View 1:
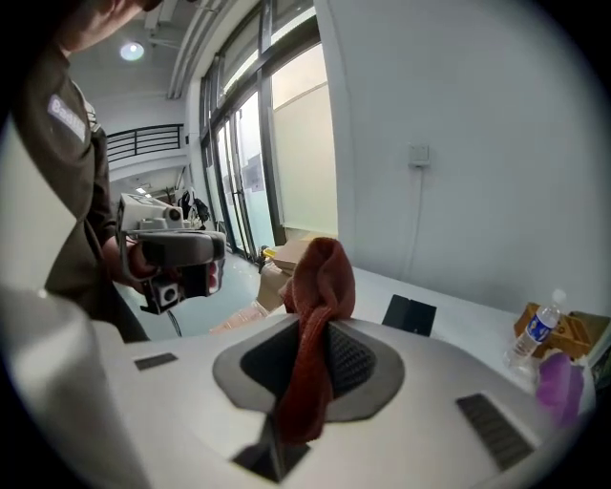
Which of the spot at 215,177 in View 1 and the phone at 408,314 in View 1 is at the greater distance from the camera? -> The spot at 215,177 in View 1.
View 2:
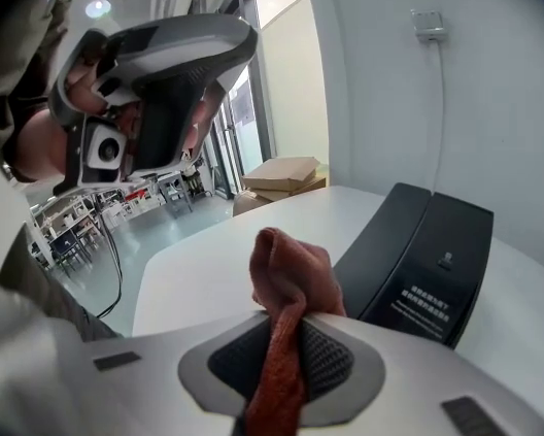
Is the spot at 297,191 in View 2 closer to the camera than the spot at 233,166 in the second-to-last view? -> Yes.
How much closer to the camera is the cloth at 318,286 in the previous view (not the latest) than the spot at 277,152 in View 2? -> 126.4 centimetres.
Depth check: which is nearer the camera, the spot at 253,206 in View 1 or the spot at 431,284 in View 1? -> The spot at 431,284 in View 1.
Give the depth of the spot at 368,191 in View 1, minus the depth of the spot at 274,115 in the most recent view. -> -61.1 centimetres.
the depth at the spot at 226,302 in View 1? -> About 155.2 centimetres.
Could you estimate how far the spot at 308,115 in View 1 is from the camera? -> About 92.5 centimetres.
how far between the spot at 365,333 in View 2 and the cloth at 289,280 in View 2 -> About 5.3 centimetres.
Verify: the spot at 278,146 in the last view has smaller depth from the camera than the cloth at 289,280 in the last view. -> No.
